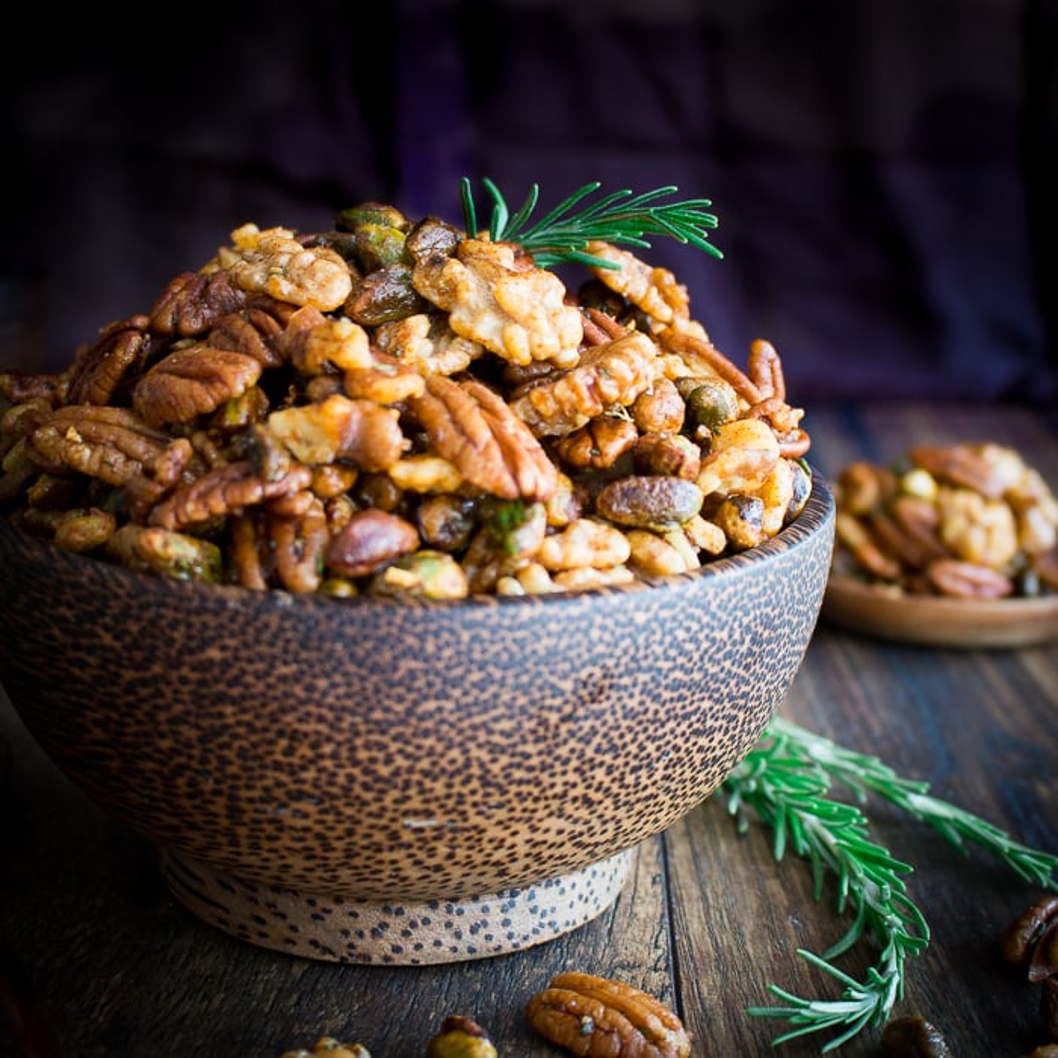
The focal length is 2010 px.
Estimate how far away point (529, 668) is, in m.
0.34
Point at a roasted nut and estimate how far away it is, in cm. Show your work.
Pixel: (224, 494)
Endpoints: (148, 517), (310, 470)
Apparent size = √((310 - 148)² + (517 - 470)²) = 169 px
True size ≈ 2.9 cm
Distance = focal length × true size / apparent size = 2010 × 2.9 / 169 = 34.5 cm
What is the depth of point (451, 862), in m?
0.36
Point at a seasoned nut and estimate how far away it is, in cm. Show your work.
Pixel: (502, 301)
Endpoints: (422, 257), (578, 345)
Apparent size = √((578 - 422)² + (345 - 257)²) = 179 px
True size ≈ 3.4 cm
Distance = focal length × true size / apparent size = 2010 × 3.4 / 179 = 38.2 cm
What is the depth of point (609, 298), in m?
0.42
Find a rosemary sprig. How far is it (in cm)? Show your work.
Pixel: (593, 222)
Endpoints: (463, 216), (717, 222)
Apparent size = √((717 - 463)² + (222 - 216)²) = 254 px
True size ≈ 5.3 cm
Distance = focal length × true size / apparent size = 2010 × 5.3 / 254 = 41.9 cm
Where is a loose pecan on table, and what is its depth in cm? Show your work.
Pixel: (606, 1019)
Endpoints: (529, 1001), (689, 1039)
Apparent size = √((689 - 529)² + (1039 - 1001)²) = 164 px
True size ≈ 3.0 cm
Distance = focal length × true size / apparent size = 2010 × 3.0 / 164 = 36.8 cm
